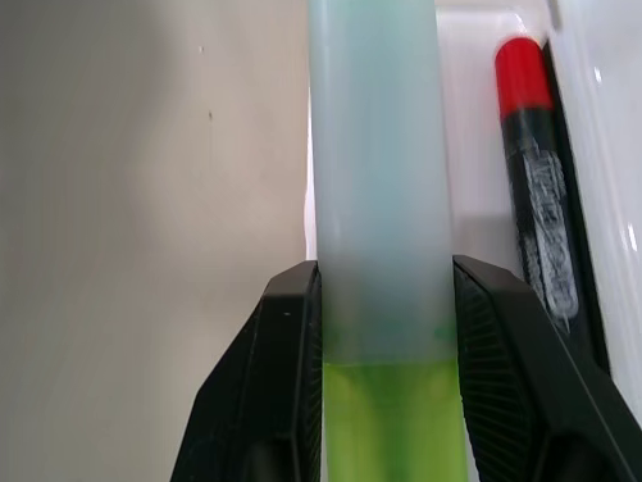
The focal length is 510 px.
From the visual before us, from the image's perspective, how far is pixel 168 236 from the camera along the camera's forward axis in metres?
0.178

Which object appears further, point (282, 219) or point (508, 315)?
point (282, 219)

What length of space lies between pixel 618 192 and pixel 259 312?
127 millimetres

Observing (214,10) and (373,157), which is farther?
(214,10)

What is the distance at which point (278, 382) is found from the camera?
6.4 cm

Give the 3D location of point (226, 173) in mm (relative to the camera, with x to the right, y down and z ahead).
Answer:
(-34, -25, 185)

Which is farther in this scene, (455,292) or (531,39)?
(531,39)

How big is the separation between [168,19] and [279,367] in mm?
186

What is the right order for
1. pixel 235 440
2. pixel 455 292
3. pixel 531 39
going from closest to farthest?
pixel 235 440
pixel 455 292
pixel 531 39

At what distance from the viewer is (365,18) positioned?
3.71 inches

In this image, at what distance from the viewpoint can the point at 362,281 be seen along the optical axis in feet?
0.296

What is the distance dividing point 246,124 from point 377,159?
0.361 ft

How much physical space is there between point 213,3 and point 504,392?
19.8cm

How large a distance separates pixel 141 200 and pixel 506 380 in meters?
0.151

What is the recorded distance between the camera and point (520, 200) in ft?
0.500

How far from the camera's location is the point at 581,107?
161mm

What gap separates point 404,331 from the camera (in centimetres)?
8.9

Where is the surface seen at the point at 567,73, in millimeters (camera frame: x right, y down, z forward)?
(84, -57, 165)

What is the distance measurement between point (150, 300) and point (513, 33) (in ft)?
0.534

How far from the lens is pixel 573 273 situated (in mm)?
140

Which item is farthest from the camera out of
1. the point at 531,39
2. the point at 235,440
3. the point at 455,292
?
the point at 531,39

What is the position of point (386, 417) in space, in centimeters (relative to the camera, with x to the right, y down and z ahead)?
(1.2, 3.2, 9.1)

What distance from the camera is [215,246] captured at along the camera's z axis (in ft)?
0.577
